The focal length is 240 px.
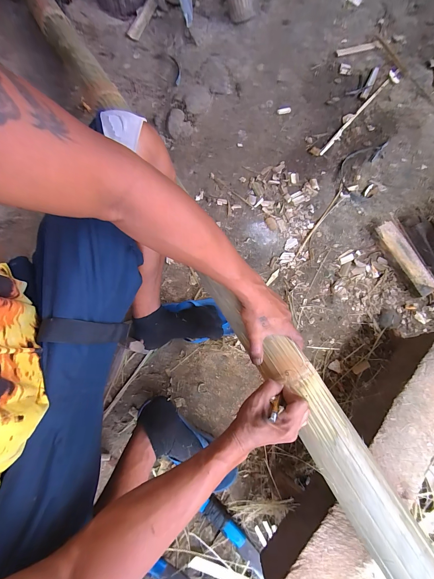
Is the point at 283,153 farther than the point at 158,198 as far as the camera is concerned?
Yes

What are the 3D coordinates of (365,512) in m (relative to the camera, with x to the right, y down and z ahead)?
(0.218, 0.327, 0.307)

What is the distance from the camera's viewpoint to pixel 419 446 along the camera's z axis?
39.5 cm

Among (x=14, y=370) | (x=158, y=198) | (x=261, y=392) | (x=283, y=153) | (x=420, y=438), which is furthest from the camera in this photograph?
(x=283, y=153)

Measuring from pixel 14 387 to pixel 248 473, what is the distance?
0.510 metres

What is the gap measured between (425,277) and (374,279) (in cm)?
11.8

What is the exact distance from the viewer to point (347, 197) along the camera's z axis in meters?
0.740

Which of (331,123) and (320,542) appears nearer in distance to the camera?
(320,542)

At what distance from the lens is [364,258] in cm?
68.2

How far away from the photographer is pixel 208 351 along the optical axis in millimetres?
640

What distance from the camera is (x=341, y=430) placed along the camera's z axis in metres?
0.341

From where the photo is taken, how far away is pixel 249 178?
0.784m

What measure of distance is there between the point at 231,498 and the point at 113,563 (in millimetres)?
376

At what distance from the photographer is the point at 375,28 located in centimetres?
103.1

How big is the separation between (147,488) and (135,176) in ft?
1.173

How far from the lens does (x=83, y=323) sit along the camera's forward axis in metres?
0.340

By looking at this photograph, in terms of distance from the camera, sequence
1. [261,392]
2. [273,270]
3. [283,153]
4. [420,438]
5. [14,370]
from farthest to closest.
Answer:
[283,153] > [273,270] > [420,438] > [261,392] > [14,370]

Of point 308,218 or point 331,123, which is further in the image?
point 331,123

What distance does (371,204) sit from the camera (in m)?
0.728

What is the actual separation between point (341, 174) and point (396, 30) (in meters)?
0.835

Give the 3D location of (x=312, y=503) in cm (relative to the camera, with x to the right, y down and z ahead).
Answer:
(19.1, 42.6, 42.5)

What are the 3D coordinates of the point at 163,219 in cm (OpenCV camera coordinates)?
(-5.1, -6.7, 25.5)

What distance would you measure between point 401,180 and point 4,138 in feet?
3.080
